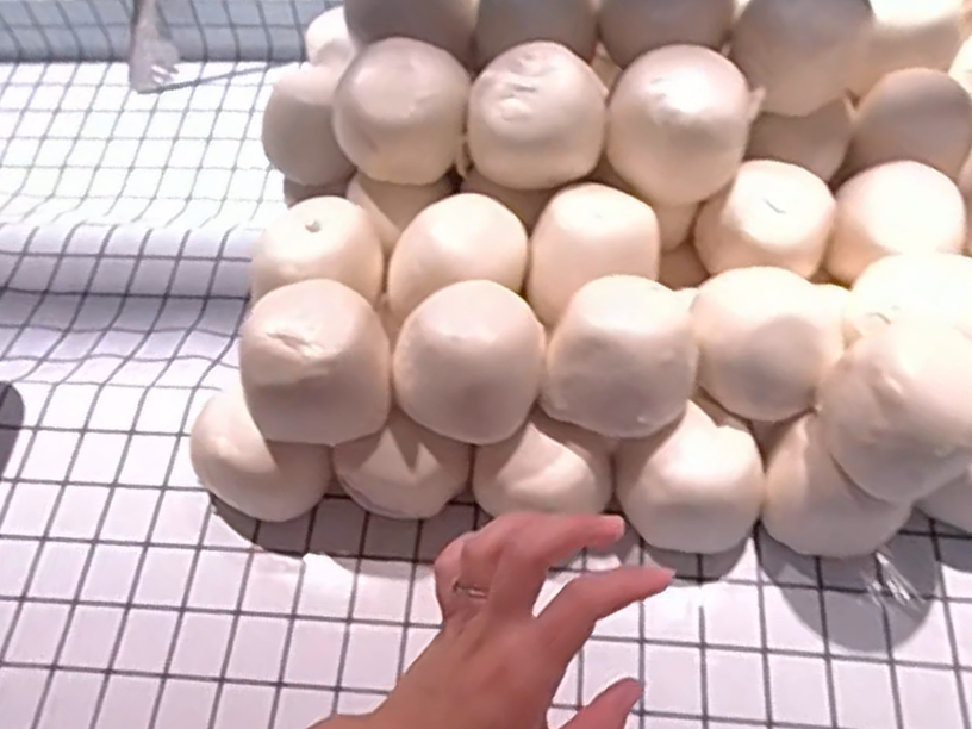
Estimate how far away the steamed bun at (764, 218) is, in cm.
59.2
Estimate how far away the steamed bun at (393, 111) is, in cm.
59.4
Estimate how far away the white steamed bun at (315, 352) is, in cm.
53.4
